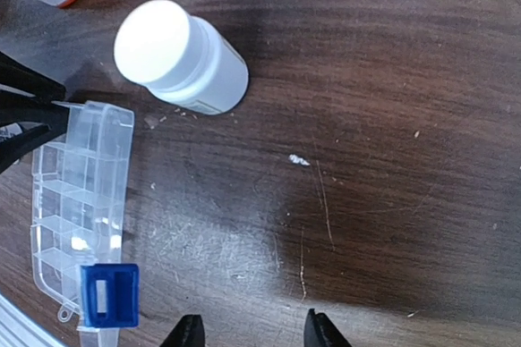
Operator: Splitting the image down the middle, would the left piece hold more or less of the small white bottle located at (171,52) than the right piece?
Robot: more
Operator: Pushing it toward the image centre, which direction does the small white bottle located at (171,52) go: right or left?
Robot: right
